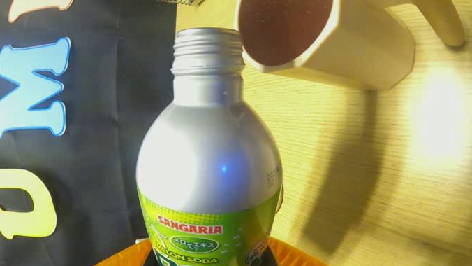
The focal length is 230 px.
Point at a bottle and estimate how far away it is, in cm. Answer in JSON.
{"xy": [207, 182], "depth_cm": 7.5}
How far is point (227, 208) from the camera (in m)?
0.077
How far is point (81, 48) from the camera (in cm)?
55.2
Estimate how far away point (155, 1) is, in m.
0.607
